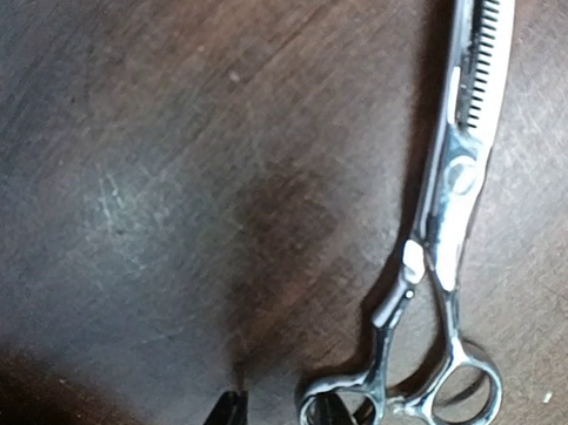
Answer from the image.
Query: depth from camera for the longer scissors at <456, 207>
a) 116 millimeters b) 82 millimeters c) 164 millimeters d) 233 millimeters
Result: b
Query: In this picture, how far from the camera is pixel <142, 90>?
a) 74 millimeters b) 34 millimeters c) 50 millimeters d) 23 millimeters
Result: a
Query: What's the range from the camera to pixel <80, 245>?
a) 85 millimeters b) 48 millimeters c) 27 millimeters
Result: a
